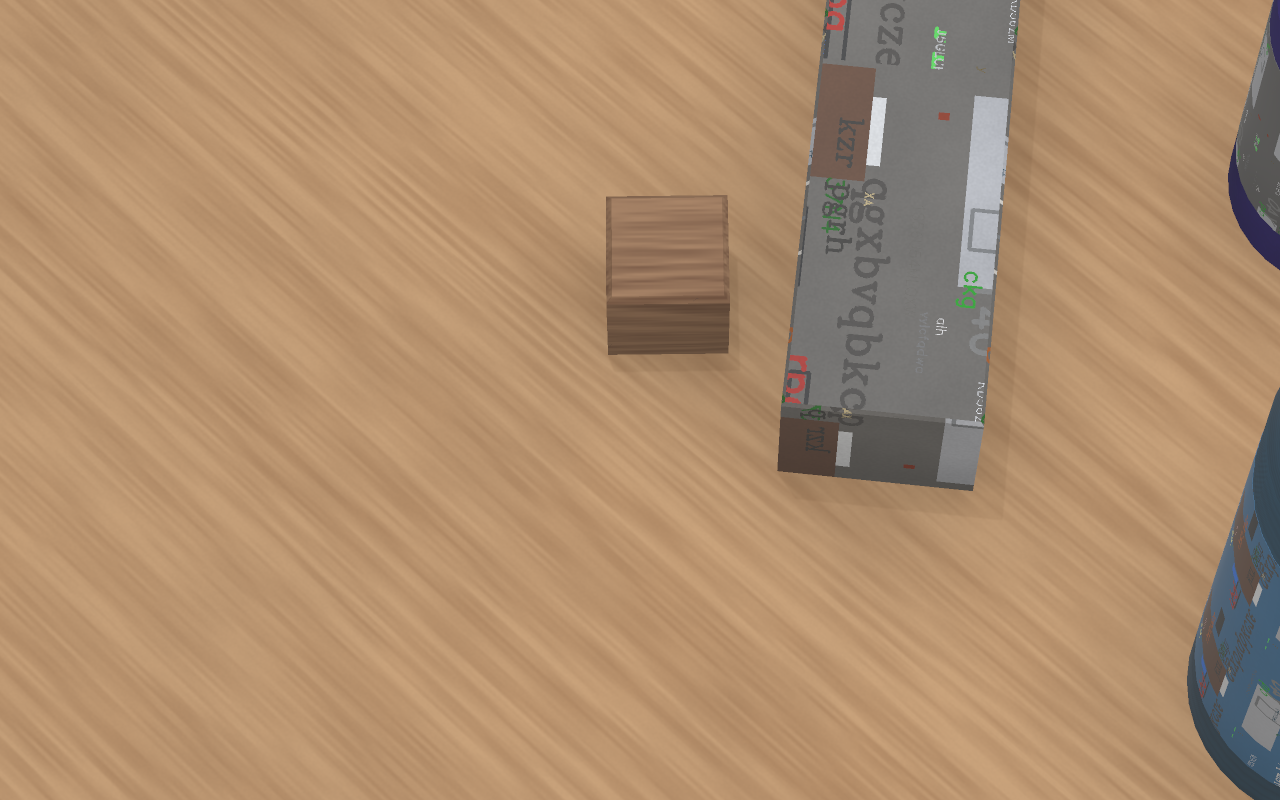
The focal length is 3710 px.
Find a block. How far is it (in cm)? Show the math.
Pixel: (667, 274)
Edge pixels: (666, 196), (668, 353)
Apparent span = √((668 − 666)² + (353 − 196)²) = 157 px
Physical span ≈ 3.9 cm
Distance = focal length × physical span ÷ apparent span = 3710 × 3.9 ÷ 157 = 92.2 cm
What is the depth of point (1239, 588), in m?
0.789
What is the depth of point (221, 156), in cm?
92.8
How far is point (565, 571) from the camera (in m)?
0.878
